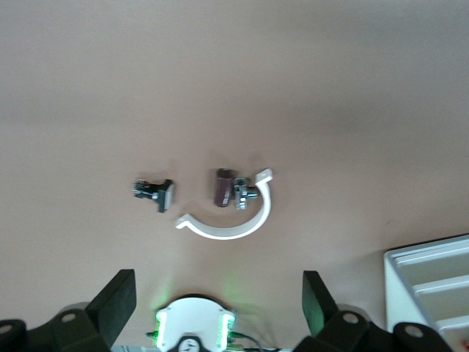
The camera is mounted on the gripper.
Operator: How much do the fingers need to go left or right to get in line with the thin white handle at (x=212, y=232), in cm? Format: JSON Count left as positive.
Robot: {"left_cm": 3.6}
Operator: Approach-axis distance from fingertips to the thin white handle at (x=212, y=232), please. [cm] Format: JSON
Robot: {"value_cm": 36.9}
